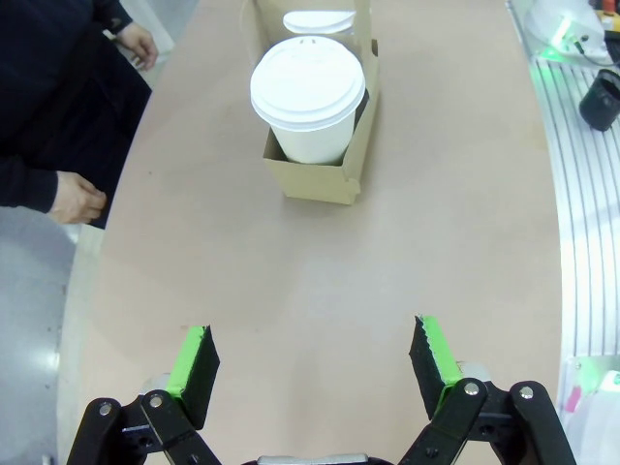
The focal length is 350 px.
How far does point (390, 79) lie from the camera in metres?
0.44

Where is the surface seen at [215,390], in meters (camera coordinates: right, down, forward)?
(-0.107, 0.173, 0.363)

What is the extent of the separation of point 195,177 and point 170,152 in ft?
0.23

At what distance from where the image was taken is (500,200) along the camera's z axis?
1.193 feet

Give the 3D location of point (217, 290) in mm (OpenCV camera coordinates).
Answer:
(-108, 61, 398)

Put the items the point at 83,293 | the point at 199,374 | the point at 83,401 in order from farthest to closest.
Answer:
the point at 83,293, the point at 83,401, the point at 199,374

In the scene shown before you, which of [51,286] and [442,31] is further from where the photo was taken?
[51,286]

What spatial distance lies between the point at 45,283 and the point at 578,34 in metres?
2.33

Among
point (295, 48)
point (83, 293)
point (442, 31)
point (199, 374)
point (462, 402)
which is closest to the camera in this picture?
point (462, 402)

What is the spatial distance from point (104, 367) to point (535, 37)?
1055mm

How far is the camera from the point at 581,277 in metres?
0.45

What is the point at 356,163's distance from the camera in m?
0.36

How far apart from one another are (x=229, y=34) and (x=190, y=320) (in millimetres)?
475

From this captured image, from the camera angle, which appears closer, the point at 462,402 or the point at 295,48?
the point at 462,402

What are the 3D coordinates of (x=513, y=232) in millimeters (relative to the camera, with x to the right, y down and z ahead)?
(229, -5, 349)

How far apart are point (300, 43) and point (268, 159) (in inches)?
4.52

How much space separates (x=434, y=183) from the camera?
385mm

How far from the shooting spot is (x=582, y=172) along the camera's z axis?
0.49 meters

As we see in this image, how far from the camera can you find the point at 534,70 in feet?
1.93

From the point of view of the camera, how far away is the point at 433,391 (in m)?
0.10

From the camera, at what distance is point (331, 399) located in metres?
0.34

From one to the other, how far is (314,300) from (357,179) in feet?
0.46

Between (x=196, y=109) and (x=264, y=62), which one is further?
(x=196, y=109)
